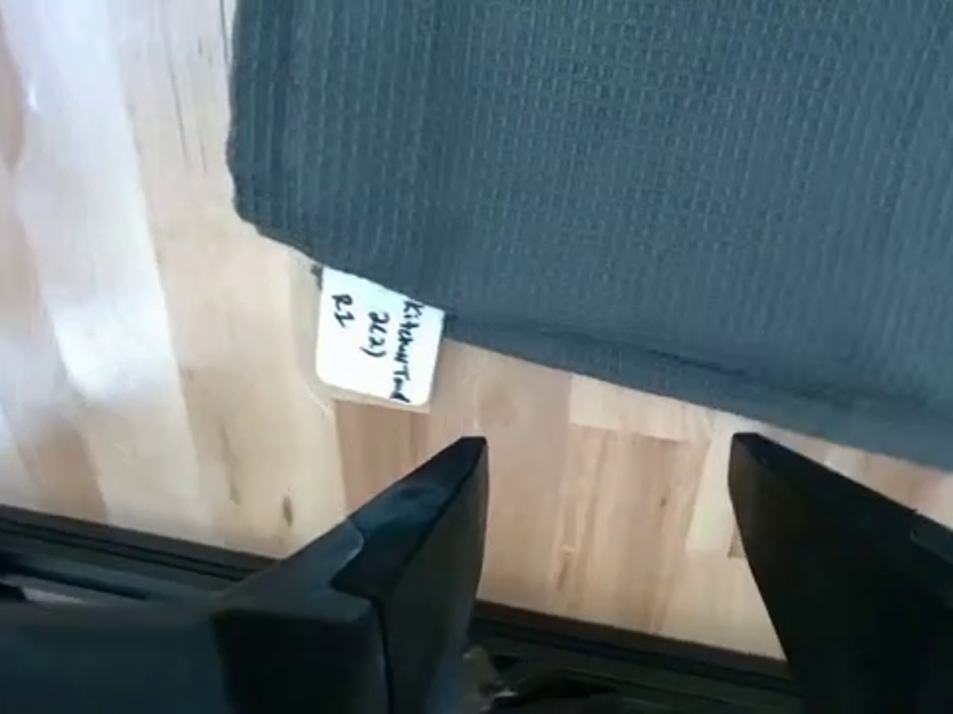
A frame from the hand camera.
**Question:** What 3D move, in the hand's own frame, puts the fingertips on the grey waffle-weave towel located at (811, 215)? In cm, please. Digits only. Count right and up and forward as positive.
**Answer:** (+4.9, +3.4, +5.6)

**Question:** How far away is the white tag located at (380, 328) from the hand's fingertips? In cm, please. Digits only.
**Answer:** 10.6

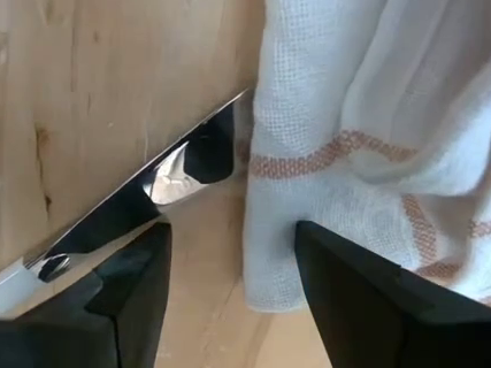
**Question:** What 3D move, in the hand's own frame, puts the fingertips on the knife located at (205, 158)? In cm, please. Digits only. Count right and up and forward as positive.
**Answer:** (-0.8, +2.8, -0.7)

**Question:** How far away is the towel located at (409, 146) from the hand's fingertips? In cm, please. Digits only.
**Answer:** 5.5

